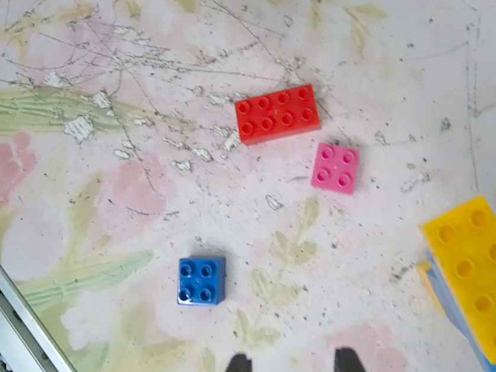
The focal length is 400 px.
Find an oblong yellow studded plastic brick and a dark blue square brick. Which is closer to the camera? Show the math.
Oblong yellow studded plastic brick: pixel (476, 257), depth ≈ 18.5 cm
Dark blue square brick: pixel (200, 272), depth ≈ 29.7 cm
Compare the depths: 18.5 < 29.7
Answer: oblong yellow studded plastic brick
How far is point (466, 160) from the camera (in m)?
0.303
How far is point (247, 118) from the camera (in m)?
0.314
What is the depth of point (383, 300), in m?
0.297
